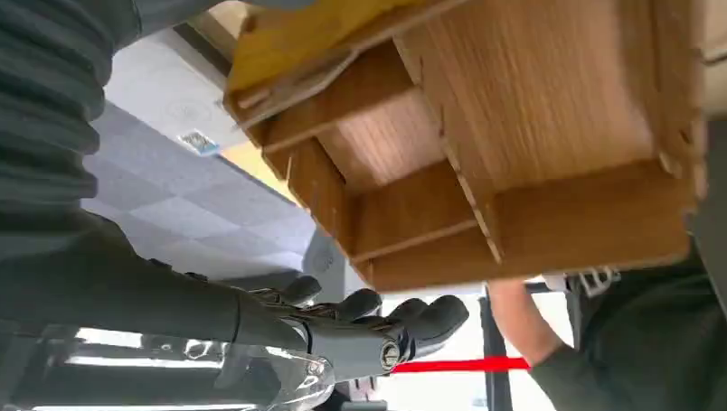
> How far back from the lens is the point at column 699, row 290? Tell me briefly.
Around 70 centimetres.
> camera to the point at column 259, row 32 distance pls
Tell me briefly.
Roughly 23 centimetres from the viewpoint.
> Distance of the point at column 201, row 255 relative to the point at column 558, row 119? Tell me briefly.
Best guess: 293 centimetres.
